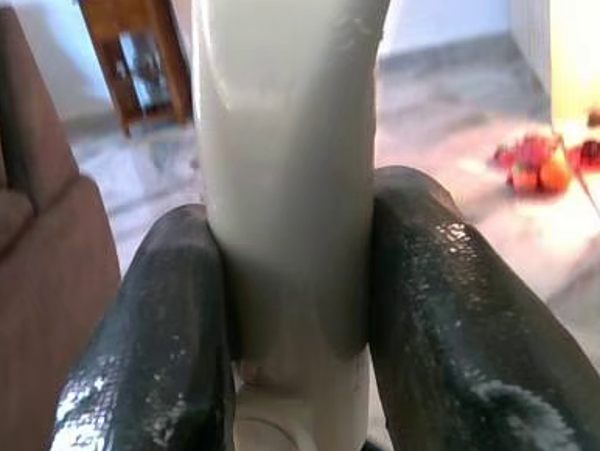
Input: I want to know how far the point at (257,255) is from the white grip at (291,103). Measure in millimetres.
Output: 19mm
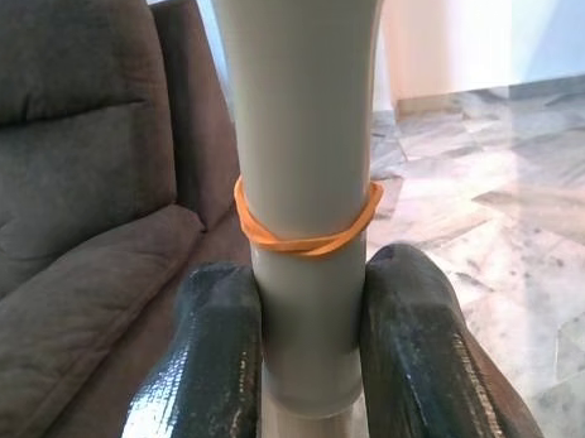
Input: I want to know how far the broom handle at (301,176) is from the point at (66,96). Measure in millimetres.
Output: 839mm
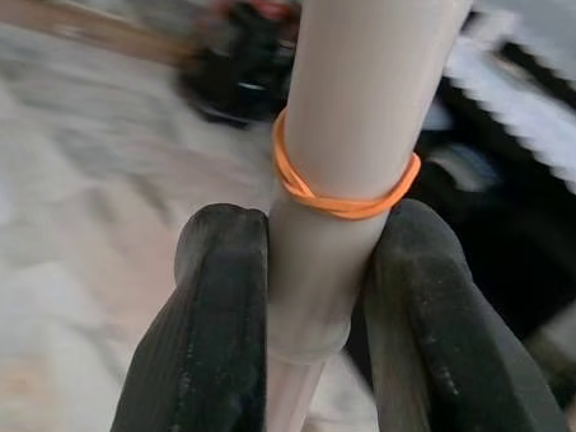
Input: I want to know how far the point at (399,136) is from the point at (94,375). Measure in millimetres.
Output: 957mm
